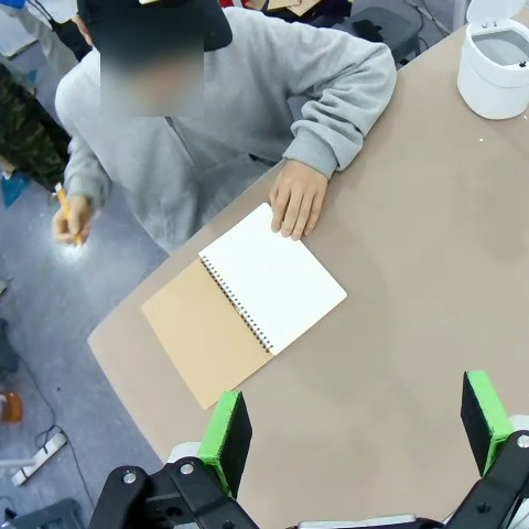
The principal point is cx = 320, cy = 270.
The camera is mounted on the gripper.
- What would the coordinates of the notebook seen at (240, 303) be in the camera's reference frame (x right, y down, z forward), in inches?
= (-4.8, 2.0, 23.8)
